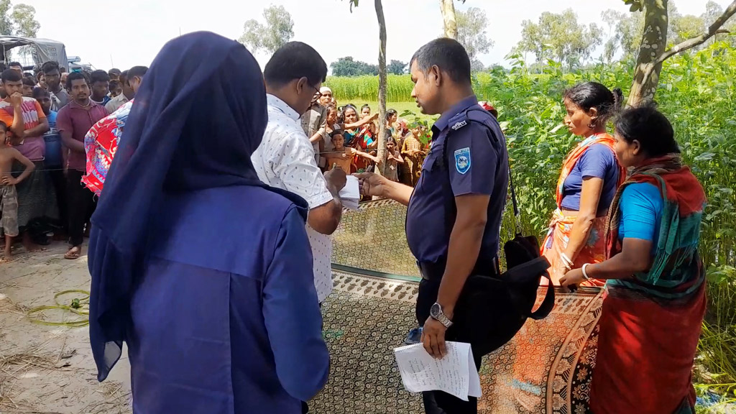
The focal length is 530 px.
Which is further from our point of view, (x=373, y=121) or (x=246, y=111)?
(x=373, y=121)

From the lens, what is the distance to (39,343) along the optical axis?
3463mm

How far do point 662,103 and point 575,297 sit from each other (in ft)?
8.13

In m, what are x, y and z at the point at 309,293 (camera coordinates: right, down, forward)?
(-0.12, 0.18, 1.07)

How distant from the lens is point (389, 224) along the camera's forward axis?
4.46 m

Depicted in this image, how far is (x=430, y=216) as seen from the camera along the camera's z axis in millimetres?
1742

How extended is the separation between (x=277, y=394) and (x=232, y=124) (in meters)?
0.58

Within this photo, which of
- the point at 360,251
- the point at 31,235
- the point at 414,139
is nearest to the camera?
the point at 360,251

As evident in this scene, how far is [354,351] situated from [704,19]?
4445cm

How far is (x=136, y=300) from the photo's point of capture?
1.12 metres

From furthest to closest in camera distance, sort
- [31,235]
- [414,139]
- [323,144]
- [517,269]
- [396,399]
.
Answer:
[414,139] > [323,144] > [31,235] > [396,399] > [517,269]

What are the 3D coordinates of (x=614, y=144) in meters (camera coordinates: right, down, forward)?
(0.96, -0.24, 2.06)

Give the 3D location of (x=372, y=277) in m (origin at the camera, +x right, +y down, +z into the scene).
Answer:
(0.03, 0.45, 3.40)

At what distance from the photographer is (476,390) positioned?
162 centimetres

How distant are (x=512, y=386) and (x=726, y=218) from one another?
5.57 ft

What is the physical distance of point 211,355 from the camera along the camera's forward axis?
41.2 inches

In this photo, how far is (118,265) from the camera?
1.09 metres

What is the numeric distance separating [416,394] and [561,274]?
3.01ft

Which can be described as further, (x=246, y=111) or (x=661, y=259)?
(x=661, y=259)

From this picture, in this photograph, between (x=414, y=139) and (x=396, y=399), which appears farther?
(x=414, y=139)

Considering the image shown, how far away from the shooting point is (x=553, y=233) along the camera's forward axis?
270 cm

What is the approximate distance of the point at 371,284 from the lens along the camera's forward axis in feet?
11.0

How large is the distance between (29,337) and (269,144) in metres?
2.83
